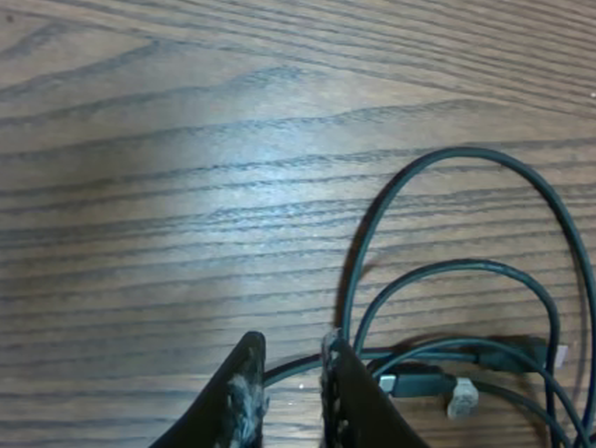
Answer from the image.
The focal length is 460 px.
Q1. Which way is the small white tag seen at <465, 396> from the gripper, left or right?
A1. Right, no doubt.

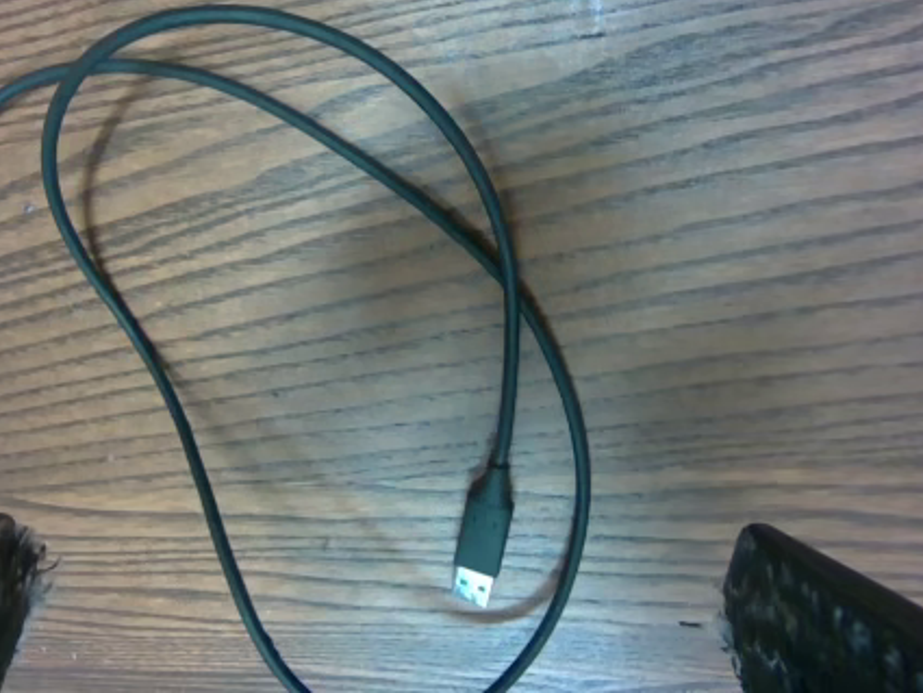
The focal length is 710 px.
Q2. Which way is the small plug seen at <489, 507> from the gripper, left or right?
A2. Right, no doubt.

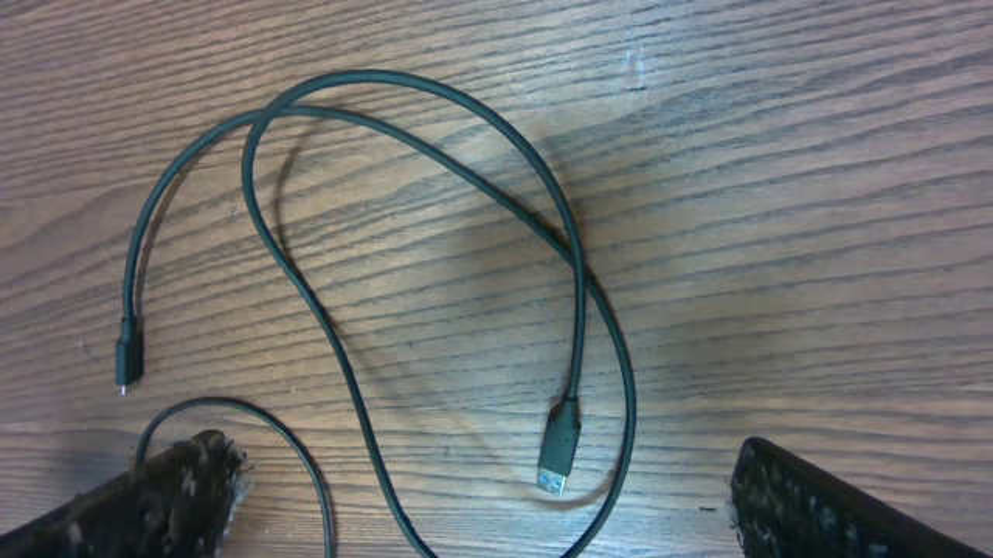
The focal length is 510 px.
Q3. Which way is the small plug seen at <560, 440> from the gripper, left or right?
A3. Right, no doubt.

